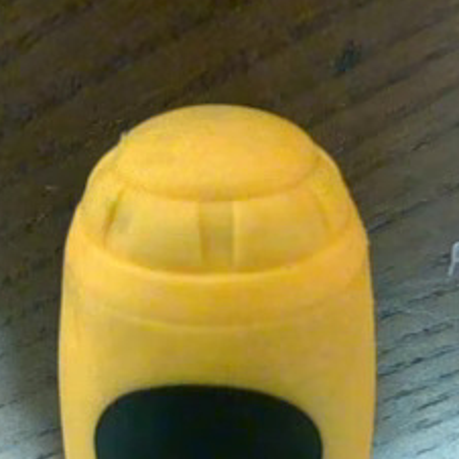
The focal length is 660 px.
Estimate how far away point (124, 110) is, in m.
0.068
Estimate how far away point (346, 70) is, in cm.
6.6
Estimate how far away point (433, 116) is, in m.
0.069
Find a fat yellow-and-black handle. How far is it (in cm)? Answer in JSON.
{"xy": [218, 293], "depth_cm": 5.9}
